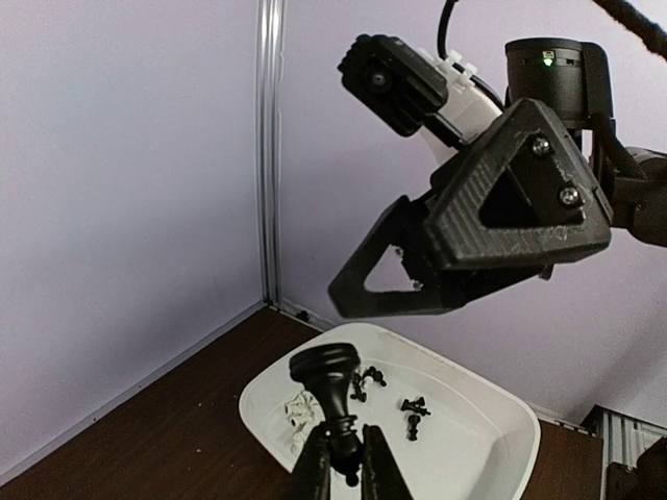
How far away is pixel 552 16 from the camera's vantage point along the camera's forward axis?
1.059 ft

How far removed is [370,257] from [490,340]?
479mm

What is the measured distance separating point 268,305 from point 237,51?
52.6 centimetres

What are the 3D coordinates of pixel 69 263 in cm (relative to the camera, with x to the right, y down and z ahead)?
(-37.4, 0.3, 38.0)

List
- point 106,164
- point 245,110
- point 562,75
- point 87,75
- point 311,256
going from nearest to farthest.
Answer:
point 562,75 < point 87,75 < point 106,164 < point 245,110 < point 311,256

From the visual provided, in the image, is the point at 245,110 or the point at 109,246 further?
the point at 245,110

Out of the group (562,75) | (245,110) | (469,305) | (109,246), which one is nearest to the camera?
(562,75)

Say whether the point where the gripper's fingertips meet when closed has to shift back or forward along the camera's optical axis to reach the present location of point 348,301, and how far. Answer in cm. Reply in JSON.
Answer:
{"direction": "forward", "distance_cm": 4.9}

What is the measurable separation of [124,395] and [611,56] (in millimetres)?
874

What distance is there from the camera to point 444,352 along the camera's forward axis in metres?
0.61

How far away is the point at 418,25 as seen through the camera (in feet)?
1.41

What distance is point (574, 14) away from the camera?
12.01 inches

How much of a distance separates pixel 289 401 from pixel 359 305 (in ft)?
1.34

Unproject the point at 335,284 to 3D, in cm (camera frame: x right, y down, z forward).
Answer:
(-0.3, 1.0, 14.2)

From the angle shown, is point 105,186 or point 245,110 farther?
point 245,110

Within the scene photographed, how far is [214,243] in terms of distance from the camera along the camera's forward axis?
0.61 meters

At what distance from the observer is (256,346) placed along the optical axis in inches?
24.46

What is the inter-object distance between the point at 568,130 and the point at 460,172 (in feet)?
0.43

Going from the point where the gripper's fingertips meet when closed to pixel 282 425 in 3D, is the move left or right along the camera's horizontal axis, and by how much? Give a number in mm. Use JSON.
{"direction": "left", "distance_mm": 87}

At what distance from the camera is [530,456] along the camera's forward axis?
0.34 m

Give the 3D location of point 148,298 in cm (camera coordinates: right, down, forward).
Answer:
(-31.9, 6.2, 51.4)

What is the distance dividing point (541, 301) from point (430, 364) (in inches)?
7.78

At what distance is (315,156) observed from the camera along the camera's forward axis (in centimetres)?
61.3

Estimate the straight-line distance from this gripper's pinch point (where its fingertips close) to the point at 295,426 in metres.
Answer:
0.41

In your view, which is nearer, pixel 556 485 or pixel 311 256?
pixel 556 485

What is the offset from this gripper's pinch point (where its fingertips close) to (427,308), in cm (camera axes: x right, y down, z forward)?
(4.0, -3.0, 7.0)

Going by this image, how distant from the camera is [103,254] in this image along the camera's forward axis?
426 millimetres
